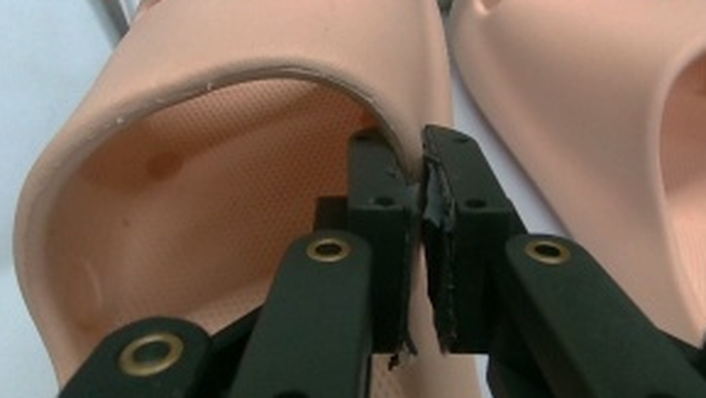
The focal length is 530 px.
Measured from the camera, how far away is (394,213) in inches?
3.21

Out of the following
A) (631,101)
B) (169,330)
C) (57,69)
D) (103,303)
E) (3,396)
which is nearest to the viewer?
(169,330)

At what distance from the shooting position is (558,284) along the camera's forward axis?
0.07 m

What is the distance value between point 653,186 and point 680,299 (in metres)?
0.04

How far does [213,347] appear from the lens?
6.4 cm

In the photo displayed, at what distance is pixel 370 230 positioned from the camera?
3.24 inches

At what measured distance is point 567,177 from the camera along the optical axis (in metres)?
0.19

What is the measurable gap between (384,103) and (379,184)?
0.02m

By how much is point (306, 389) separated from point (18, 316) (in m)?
0.18

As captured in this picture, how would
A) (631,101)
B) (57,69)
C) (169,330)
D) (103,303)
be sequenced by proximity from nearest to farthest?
(169,330) < (103,303) < (631,101) < (57,69)

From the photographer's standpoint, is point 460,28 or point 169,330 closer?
point 169,330

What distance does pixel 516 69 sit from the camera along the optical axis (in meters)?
0.20

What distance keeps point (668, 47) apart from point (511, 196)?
0.268 ft

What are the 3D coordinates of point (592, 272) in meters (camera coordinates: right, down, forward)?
(0.032, 0.010, 0.069)

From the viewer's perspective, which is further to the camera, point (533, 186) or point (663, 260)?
point (533, 186)

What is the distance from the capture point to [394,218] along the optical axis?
8.2cm

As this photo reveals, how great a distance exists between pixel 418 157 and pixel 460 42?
142mm

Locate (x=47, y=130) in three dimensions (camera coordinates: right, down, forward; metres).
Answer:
(-0.134, -0.030, 0.237)

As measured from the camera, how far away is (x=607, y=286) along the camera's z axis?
6.6 centimetres

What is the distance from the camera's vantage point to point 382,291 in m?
0.08

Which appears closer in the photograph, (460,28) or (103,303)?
(103,303)

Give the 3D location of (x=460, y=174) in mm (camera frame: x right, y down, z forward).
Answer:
(19, -4, 91)
